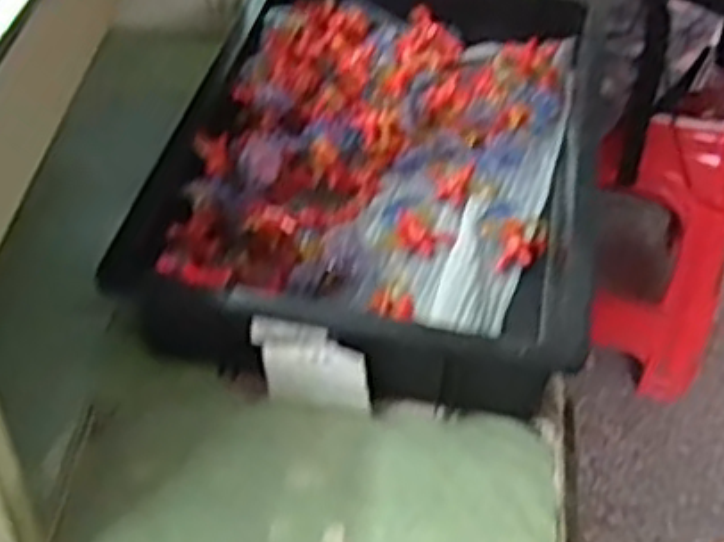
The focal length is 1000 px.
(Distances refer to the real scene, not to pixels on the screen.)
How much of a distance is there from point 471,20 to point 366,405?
472 mm

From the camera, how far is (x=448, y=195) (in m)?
0.84

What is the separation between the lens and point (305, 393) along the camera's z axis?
2.240 feet

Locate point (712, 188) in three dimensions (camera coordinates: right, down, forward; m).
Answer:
(0.519, -0.123, 1.465)

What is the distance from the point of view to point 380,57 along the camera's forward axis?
89.1cm

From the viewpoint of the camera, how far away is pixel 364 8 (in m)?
0.96

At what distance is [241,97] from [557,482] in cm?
40.3

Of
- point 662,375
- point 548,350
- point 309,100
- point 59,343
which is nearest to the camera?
point 548,350

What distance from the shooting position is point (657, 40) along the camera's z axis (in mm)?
1291

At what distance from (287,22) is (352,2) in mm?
87

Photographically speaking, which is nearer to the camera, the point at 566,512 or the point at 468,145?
the point at 566,512

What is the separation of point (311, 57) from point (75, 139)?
21.1cm

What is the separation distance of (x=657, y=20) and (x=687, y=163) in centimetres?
25.3

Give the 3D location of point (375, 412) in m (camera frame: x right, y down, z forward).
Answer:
(0.009, 0.097, 0.687)

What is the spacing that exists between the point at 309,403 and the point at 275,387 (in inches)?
1.03

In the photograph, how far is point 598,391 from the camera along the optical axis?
5.761 feet

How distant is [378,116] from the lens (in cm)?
84.7

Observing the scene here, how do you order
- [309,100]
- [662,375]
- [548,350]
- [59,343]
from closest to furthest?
1. [548,350]
2. [59,343]
3. [309,100]
4. [662,375]

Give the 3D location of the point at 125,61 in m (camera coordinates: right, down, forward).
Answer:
(-0.212, -0.188, 0.909)

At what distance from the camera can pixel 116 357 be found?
0.73 meters

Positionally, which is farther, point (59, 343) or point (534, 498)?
point (59, 343)

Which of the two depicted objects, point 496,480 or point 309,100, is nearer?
point 496,480

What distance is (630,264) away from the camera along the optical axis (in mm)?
2138
